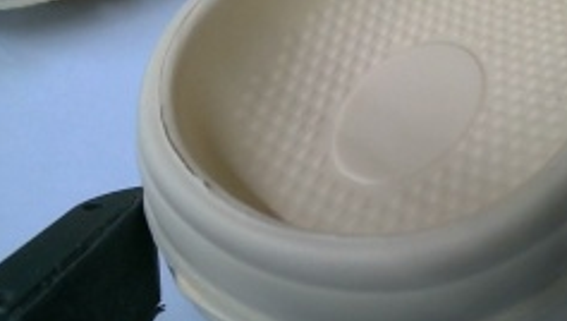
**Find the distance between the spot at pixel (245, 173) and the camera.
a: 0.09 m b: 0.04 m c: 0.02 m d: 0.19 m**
a

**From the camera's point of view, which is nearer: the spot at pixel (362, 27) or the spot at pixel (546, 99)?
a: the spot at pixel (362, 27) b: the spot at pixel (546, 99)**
b

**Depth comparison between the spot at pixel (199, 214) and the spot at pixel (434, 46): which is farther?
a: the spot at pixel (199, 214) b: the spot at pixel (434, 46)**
b

